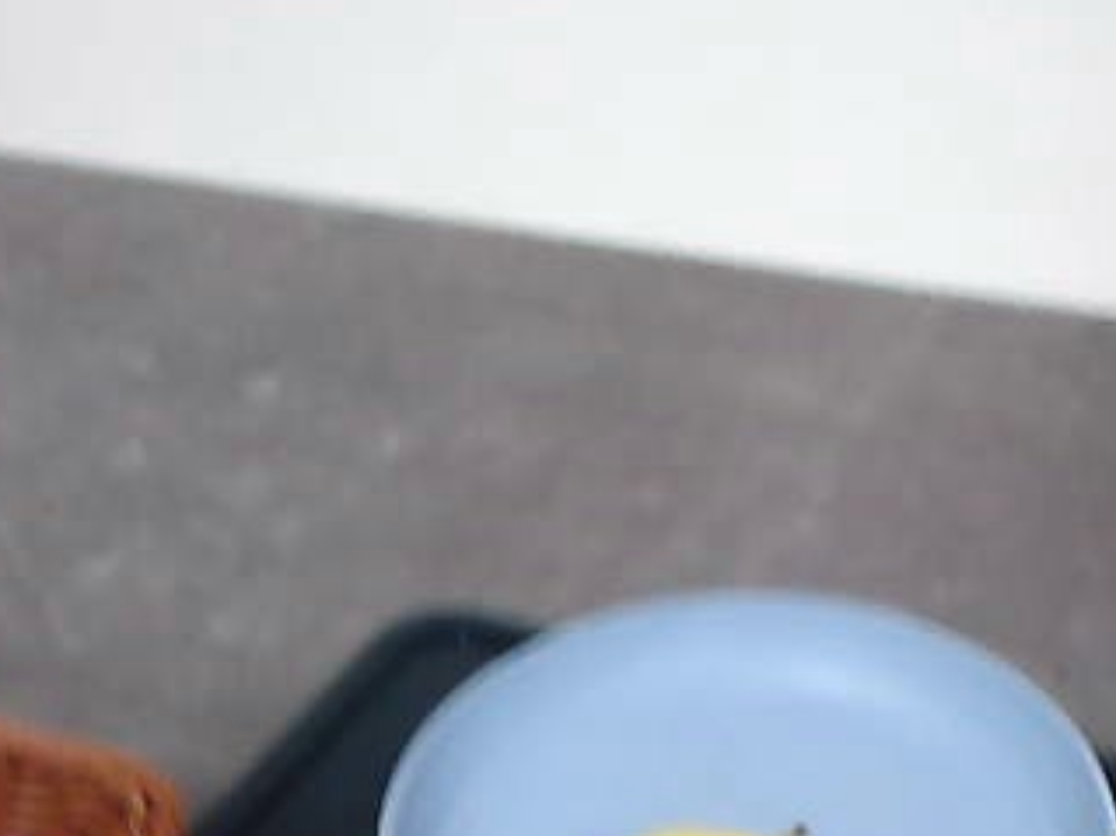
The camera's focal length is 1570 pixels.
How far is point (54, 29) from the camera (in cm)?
85.7
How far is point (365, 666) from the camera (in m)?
0.521
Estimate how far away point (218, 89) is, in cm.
84.8
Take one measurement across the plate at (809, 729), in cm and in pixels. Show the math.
True size ≈ 19.9 cm
Edge pixels: (378, 834), (1112, 812)
Apparent size = sqrt((1112 - 378)^2 + (834 - 812)^2) = 734 px
